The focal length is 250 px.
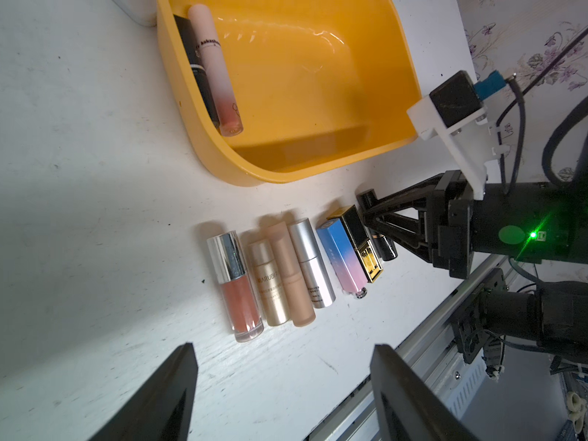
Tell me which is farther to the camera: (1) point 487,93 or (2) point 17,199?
(1) point 487,93

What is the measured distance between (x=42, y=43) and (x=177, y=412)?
20.9 cm

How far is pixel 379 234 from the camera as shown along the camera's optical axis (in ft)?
0.902

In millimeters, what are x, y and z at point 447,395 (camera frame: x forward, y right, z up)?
(331, 203, -216)

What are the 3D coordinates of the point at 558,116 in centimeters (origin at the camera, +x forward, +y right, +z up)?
(51.5, 55.2, 20.3)

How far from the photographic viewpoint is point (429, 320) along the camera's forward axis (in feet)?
1.132

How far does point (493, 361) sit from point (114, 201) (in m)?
0.533

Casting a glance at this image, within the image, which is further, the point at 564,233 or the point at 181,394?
the point at 564,233

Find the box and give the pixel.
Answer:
[288,168]

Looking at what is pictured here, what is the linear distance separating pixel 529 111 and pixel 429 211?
0.565 meters

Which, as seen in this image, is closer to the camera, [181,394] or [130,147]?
[181,394]

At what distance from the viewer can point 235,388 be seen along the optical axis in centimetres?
18.8

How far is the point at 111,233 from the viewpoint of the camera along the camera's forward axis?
6.18 inches

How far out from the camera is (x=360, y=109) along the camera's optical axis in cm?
30.4

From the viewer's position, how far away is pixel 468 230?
0.196 meters

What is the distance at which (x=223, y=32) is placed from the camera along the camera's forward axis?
0.213 metres

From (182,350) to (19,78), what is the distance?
177 millimetres

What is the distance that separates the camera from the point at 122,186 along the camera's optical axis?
6.42 inches
